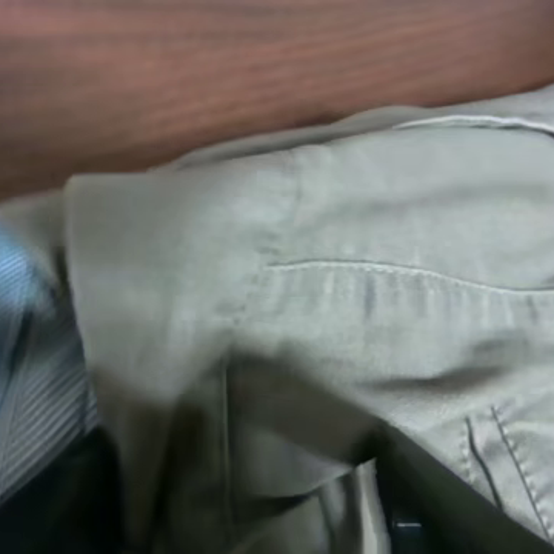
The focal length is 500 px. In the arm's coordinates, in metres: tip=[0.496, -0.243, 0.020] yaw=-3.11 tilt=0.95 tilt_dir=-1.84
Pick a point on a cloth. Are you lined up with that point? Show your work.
Cloth: at (451, 268)
Going straight down, the gripper lands at: (210, 462)
Error right in the image ≈ 0.077 m
Error up in the image ≈ 0.062 m
Image right, in the arm's axes = (cos(yaw), sin(yaw)) = (cos(-3.11), sin(-3.11)) = (-1.000, -0.032)
Image up, in the arm's axes = (-sin(yaw), cos(yaw)) = (0.032, -1.000)
Move = error right × image right + error up × image up = 0.077 × (-1.000, -0.032) + 0.062 × (0.032, -1.000) = (-0.075, -0.064) m
New position = tip + move = (0.496, -0.243) + (-0.075, -0.064) = (0.421, -0.307) m
Distance to move = √((-0.075)² + (-0.064)²) = 0.099 m
Lined up (within 0.02 m)? 0.099 ≥ 0.02, so no
